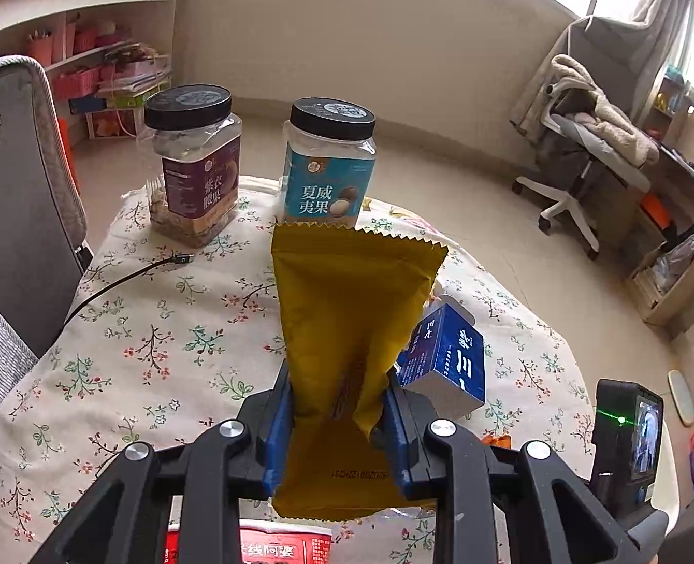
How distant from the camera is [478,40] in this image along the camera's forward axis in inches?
42.24

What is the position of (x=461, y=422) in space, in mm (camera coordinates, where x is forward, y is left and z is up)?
(264, -108, -130)

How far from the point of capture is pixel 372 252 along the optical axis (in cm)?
9.7

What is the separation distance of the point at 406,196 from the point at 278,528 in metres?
1.080

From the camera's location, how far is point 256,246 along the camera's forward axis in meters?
0.356

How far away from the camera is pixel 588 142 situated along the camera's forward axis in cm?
89.9

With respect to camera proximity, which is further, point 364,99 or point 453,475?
point 364,99

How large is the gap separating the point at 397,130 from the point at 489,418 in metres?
1.474

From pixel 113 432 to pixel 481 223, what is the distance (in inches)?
46.50

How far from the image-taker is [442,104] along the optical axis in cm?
134.0

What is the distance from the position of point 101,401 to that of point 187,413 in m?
0.082

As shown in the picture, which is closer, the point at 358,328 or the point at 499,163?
the point at 358,328

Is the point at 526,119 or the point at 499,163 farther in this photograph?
the point at 499,163

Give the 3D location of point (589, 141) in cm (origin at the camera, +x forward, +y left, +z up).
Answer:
(89.2, -95.1, 55.5)

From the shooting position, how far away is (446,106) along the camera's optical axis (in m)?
1.347

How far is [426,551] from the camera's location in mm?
177

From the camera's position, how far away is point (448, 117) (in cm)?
138.8

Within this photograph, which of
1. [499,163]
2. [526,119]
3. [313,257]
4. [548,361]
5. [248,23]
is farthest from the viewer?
[499,163]

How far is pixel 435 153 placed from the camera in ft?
4.892

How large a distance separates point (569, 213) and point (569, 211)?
0.173m

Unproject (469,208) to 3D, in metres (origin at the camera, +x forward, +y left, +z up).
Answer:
(1.147, -0.472, 0.282)

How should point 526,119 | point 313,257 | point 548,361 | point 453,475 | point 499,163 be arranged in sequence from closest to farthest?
point 453,475 → point 313,257 → point 548,361 → point 526,119 → point 499,163

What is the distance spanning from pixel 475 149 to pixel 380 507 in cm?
173.0
